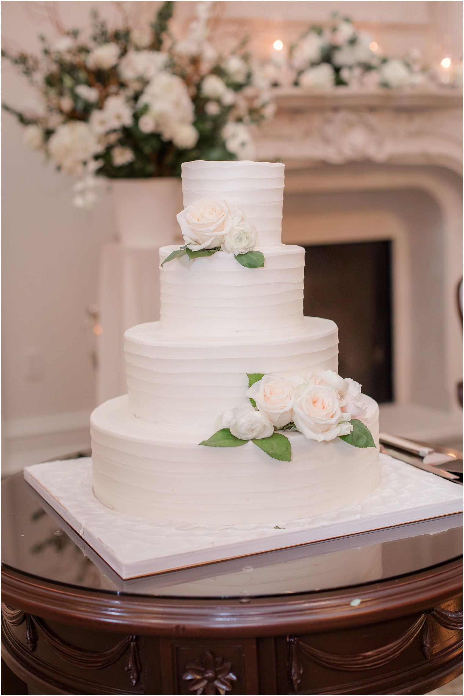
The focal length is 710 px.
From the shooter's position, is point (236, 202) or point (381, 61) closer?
point (236, 202)

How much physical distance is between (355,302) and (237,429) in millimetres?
3516

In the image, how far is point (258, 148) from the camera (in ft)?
12.1

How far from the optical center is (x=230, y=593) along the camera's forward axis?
1106 mm

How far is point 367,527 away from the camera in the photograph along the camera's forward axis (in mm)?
1364

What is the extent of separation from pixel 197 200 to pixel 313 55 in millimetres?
2424

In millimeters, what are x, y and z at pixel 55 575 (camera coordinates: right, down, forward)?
(-299, 384, 1200)

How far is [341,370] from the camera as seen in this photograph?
15.0 feet

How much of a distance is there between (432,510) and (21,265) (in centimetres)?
282

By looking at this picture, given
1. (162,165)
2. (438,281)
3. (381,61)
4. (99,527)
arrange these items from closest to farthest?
(99,527), (162,165), (381,61), (438,281)

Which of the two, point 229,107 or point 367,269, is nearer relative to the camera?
point 229,107

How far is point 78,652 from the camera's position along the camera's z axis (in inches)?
45.7

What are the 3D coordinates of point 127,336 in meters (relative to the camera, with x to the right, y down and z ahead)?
(-0.22, -0.02, 1.52)

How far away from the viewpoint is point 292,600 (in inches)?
42.8

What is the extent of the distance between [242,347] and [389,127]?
2.93m

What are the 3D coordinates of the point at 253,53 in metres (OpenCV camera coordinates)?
(0.11, -1.57, 3.78)

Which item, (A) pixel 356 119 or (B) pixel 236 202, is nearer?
(B) pixel 236 202

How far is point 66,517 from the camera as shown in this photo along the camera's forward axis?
146 centimetres

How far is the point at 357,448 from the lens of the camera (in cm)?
144

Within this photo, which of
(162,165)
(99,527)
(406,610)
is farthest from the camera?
(162,165)

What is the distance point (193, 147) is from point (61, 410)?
66.0 inches

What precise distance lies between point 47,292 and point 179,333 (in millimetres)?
2421

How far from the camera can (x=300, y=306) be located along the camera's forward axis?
1.56 m
